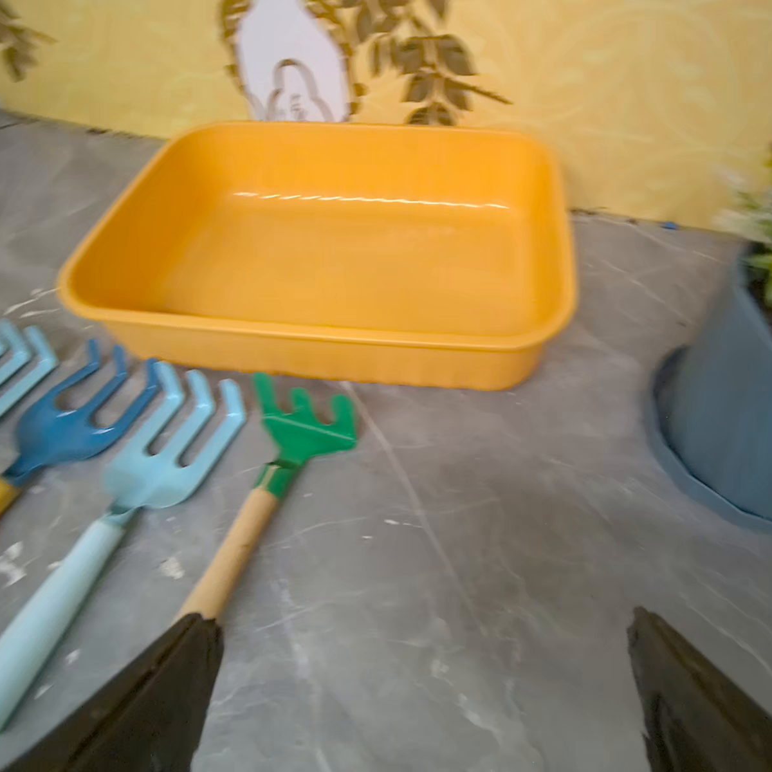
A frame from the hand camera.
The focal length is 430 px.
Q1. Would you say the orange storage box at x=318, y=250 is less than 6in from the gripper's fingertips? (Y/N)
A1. N

